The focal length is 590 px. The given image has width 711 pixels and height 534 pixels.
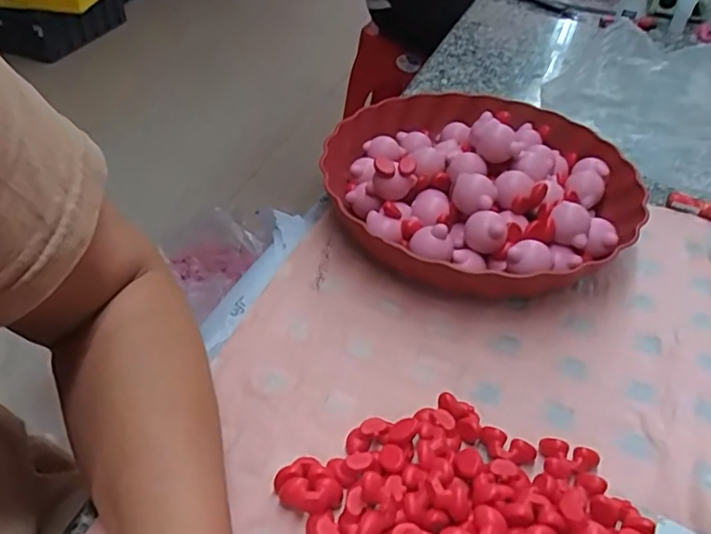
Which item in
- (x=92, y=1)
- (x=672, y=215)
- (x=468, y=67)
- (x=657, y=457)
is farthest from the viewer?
(x=92, y=1)

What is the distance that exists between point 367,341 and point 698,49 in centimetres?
47.6

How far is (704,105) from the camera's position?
61.3 cm

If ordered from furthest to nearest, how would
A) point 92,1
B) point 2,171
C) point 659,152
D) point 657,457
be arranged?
point 92,1 → point 659,152 → point 657,457 → point 2,171

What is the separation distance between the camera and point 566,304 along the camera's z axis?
0.42m

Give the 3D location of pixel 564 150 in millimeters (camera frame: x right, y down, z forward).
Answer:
(180, -100, 509)

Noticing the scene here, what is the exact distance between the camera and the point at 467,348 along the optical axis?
38.5 centimetres

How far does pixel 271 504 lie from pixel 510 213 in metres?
0.25

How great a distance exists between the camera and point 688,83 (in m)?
0.60

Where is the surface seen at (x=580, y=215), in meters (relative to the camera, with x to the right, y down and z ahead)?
(0.154, -0.035, 0.406)

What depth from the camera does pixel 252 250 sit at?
48.75 inches

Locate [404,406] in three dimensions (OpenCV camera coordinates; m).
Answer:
(0.029, 0.082, 0.350)

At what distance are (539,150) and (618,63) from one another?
21.9cm

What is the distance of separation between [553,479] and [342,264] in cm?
20.5

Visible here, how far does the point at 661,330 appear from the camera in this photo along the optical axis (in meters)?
0.40

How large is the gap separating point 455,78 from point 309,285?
405 millimetres

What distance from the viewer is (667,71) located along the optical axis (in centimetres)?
59.8

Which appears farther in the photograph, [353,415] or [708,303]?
[708,303]

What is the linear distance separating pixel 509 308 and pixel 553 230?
2.54 inches

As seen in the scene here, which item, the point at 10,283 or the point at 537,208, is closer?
the point at 10,283

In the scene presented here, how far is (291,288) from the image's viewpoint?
1.369 feet

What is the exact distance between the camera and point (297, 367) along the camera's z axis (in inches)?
14.48

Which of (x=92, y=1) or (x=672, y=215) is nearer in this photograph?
(x=672, y=215)
